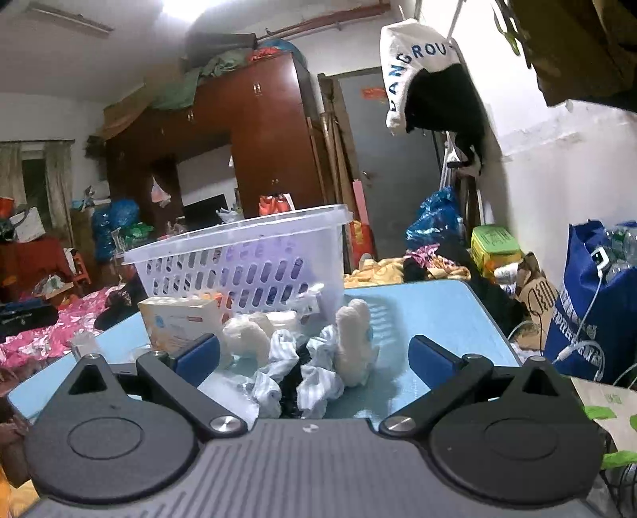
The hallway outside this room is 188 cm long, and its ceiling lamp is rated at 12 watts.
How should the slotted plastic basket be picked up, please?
By its rim, with a gentle grip.
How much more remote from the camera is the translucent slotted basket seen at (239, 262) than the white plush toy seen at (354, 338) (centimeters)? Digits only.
9.2
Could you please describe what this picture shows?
A gripper reaches toward a light blue table holding a slotted plastic basket, a small box and some soft white items, in a cluttered room with a large brown wardrobe.
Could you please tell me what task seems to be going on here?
The gripper seems to be handling or sorting the items on the table, perhaps into the basket.
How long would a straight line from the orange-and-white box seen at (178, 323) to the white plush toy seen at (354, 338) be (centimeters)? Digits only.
19.4
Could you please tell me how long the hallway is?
188 cm
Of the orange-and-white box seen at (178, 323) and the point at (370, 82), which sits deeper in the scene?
point at (370, 82)
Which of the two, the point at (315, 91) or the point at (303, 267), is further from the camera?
point at (315, 91)
